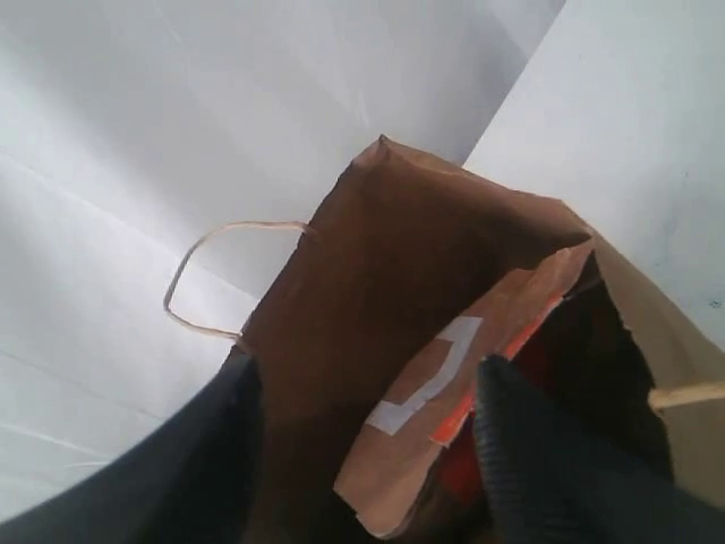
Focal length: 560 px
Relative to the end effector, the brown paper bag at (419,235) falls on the right.
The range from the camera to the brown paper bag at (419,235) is 32.8 cm.
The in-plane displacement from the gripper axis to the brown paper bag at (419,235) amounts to 3.3 cm to the right and 3.7 cm down.
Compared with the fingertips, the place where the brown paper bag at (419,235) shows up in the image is higher.
